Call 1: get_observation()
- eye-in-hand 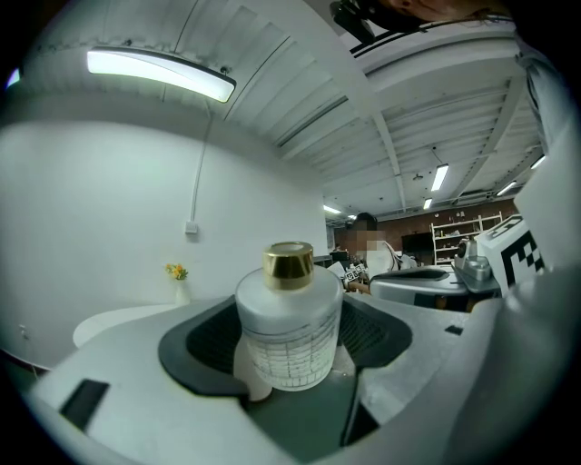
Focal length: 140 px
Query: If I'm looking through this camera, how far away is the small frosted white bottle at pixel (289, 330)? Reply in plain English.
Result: Roughly 0.060 metres.
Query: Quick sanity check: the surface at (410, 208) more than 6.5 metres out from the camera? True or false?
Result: false
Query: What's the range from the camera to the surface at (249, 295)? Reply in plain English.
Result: The depth is 0.072 metres.
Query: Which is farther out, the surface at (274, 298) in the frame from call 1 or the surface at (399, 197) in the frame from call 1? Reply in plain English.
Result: Looks like the surface at (399, 197) in the frame from call 1.
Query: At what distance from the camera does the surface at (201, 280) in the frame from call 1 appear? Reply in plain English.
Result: It's roughly 0.938 metres from the lens.
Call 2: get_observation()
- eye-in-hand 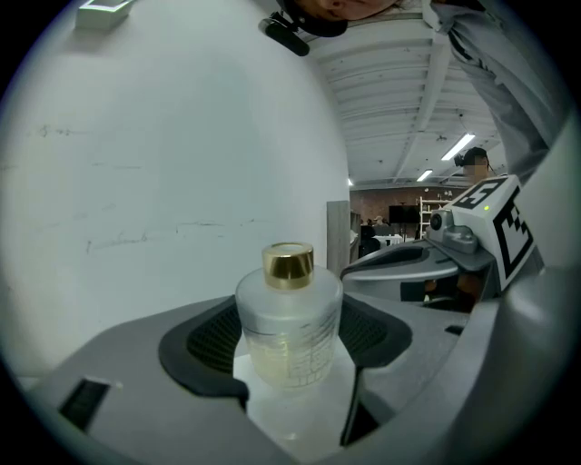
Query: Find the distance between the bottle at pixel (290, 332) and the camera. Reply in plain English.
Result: 0.059 metres from the camera.
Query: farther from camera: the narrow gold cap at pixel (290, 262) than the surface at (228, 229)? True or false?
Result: false
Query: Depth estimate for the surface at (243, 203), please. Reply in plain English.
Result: 0.296 metres.
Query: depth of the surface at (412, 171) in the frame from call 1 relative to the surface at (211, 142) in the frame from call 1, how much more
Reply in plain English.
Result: Looks like 1.091 metres.
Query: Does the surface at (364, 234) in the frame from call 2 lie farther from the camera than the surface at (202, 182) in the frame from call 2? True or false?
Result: true
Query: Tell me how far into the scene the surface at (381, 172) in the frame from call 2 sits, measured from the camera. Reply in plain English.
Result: Roughly 4.020 metres from the viewpoint.
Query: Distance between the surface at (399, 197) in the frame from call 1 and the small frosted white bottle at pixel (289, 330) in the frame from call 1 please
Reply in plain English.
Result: Looks like 4.902 metres.
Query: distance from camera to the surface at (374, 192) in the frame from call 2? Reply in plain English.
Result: 4.781 metres from the camera.
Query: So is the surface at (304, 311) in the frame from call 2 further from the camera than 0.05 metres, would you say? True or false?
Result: true
